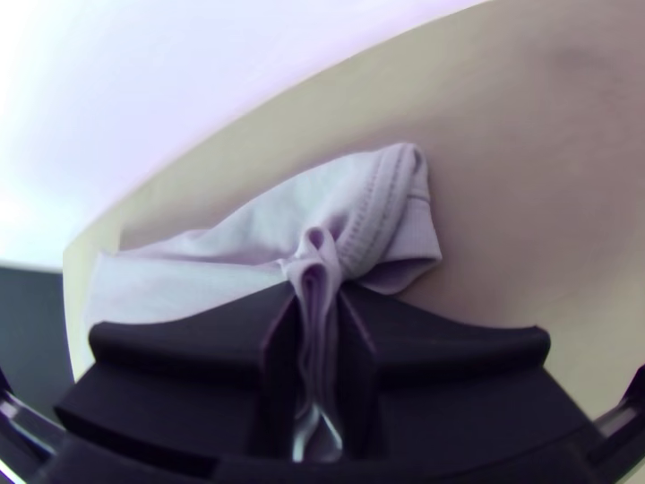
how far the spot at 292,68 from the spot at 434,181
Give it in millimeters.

95mm.

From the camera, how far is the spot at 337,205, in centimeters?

10.2cm.

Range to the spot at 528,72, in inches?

3.1in.

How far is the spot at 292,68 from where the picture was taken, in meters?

0.138m.

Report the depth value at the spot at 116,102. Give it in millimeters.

150mm.

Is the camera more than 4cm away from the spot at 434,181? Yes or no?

Yes.

